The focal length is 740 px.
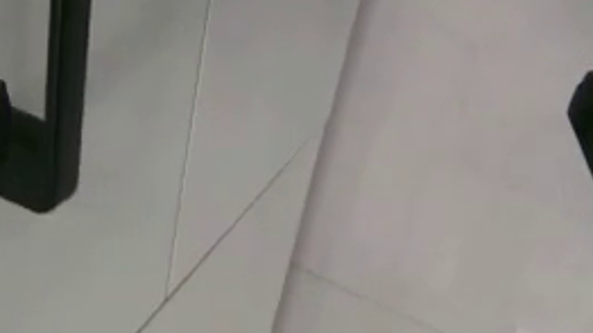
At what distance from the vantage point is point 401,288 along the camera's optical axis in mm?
665

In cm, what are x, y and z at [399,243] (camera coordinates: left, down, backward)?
(-8.7, 6.6, -64.5)

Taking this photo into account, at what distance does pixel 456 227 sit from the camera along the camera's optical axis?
2.029 feet

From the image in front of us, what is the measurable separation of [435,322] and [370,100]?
0.216 metres

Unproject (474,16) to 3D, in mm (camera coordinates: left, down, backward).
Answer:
(-125, -106, -536)

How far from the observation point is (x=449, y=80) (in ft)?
1.852

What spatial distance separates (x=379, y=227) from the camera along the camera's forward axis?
0.645 m

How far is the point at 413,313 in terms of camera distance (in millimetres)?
675

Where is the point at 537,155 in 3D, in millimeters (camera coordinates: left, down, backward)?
(-178, -8, -566)

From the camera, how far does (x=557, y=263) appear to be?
598 mm

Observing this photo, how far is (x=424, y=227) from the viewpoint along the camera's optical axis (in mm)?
628

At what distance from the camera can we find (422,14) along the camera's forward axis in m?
0.546

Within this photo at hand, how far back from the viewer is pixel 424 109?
581mm
